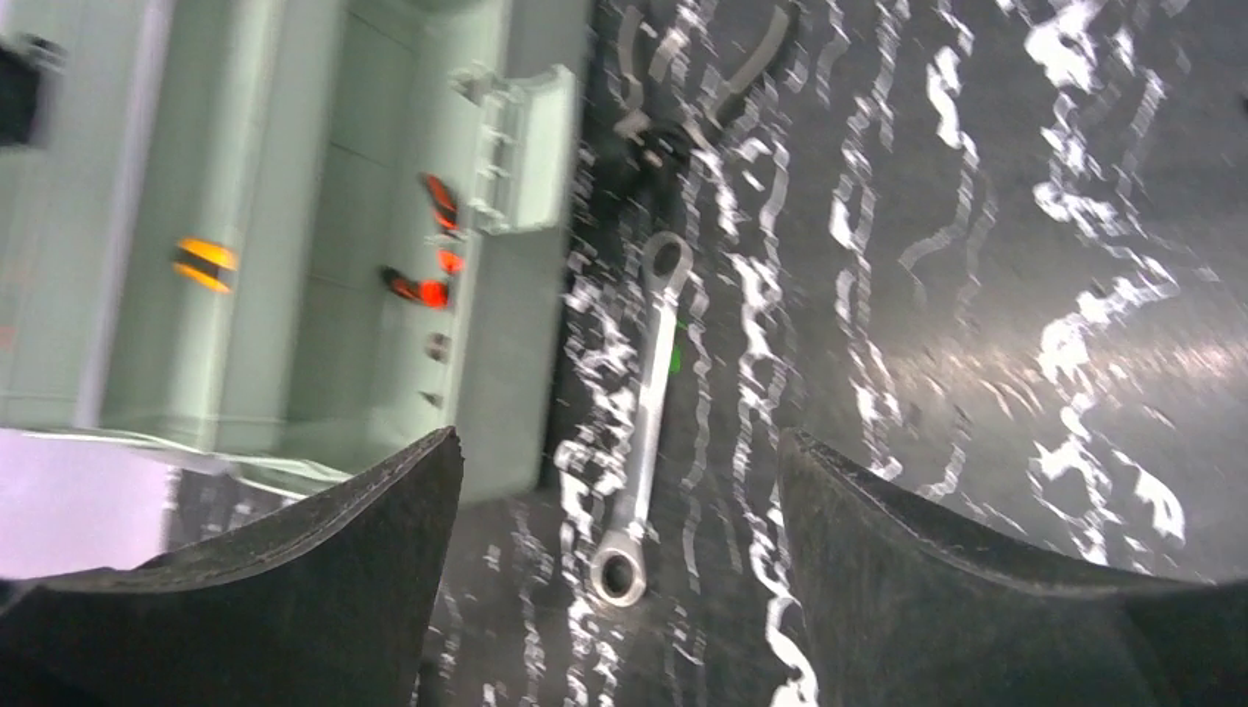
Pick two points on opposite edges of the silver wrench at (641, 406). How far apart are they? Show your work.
Physical span ≈ 23.7 cm
Endpoints: (614, 604), (666, 232)
Span in the image = √((666 - 614)² + (604 - 232)²) = 376 px
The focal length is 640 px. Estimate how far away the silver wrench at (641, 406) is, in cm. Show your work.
Distance = focal length · physical span / span in the image = 640 · 23.7 / 376 = 40.3 cm
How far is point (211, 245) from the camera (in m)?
0.461
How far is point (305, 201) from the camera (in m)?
0.420
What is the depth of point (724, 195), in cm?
40.1
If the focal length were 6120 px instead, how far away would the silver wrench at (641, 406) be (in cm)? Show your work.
Distance = focal length · physical span / span in the image = 6120 · 23.7 / 376 = 385.8 cm
